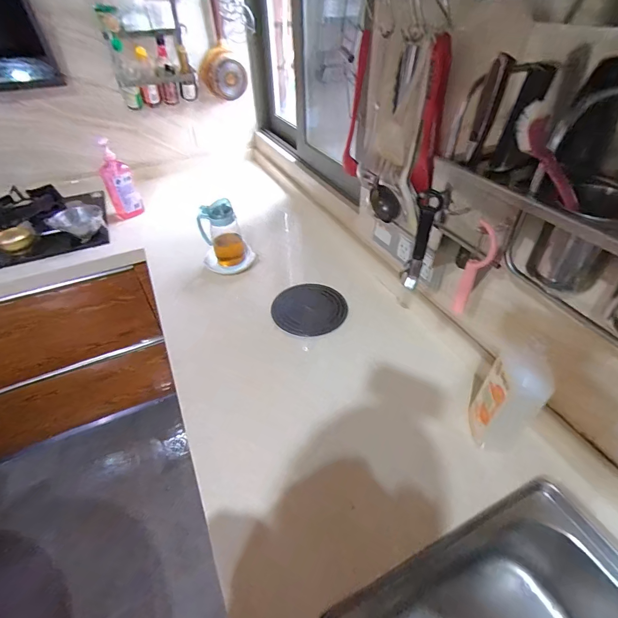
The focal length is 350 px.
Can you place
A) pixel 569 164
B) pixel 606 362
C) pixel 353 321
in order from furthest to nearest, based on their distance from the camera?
pixel 353 321 → pixel 606 362 → pixel 569 164

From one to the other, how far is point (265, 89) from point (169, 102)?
38.5 centimetres

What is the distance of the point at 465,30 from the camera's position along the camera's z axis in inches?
20.31

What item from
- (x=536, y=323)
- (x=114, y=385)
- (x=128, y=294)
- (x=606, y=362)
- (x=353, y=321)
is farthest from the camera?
(x=114, y=385)

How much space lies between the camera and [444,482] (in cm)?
56.7

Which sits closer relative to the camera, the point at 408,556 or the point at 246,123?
the point at 408,556

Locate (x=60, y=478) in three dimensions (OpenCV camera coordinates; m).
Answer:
(-0.952, 0.649, 1.332)

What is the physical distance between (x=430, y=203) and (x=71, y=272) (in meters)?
1.058

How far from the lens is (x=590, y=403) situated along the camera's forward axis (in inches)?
21.48

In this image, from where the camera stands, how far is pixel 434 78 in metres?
0.559

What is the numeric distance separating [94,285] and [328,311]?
77.2cm

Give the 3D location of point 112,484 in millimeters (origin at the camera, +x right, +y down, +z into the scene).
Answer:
(-756, 675, 1339)

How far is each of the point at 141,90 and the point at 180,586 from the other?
1669 millimetres

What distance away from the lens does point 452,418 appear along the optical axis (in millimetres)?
646

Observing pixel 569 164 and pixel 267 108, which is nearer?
pixel 569 164

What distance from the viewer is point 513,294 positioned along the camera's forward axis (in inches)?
23.99

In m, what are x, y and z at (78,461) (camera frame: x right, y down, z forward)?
(-0.917, 0.604, 1.382)

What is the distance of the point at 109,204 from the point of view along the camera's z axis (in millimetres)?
1308

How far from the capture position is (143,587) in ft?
3.621

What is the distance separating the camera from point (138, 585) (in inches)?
43.46

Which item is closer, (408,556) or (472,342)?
(408,556)

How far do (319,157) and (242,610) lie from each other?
1.207 metres

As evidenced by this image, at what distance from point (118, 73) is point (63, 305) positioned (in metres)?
0.765
